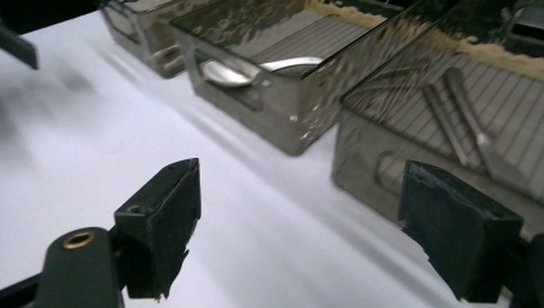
<question>Where along the depth axis is the metal cutlery @ (471, 119), counting from the camera? Answer in a sentence.</question>
<answer>From where the picture was taken, the metal cutlery @ (471, 119) is about 249mm away.</answer>
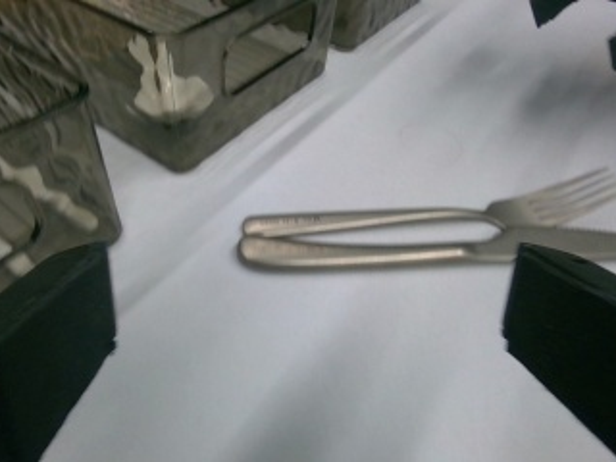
<question>Where along the depth axis is point (574, 124), counting from the camera? Answer in a sentence.</question>
<answer>From where the picture was taken, point (574, 124) is about 304mm away.</answer>
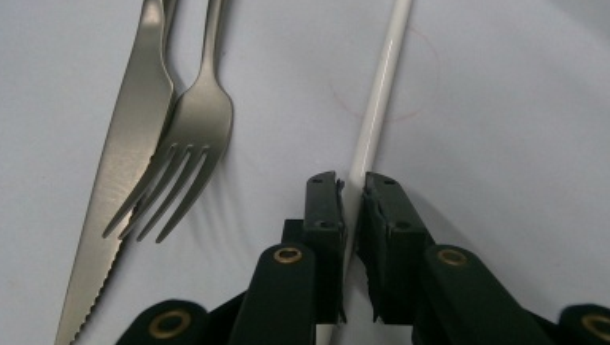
<question>Where along the depth axis is the steel fork @ (197, 127), counting from the camera? Answer in a sentence.</question>
<answer>From where the picture was taken, the steel fork @ (197, 127) is about 120mm away.</answer>
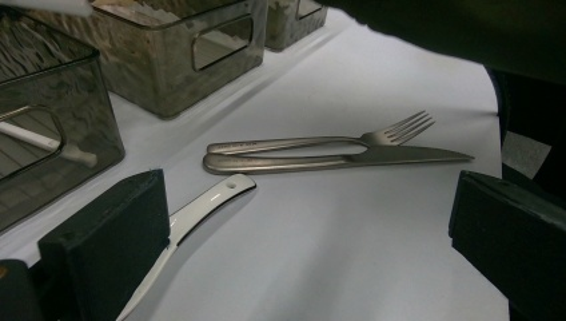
<question>Where along the depth axis is the fork @ (321, 142), counting from the camera? Answer in a sentence.</question>
<answer>From where the picture was taken, the fork @ (321, 142) is about 246mm away.</answer>
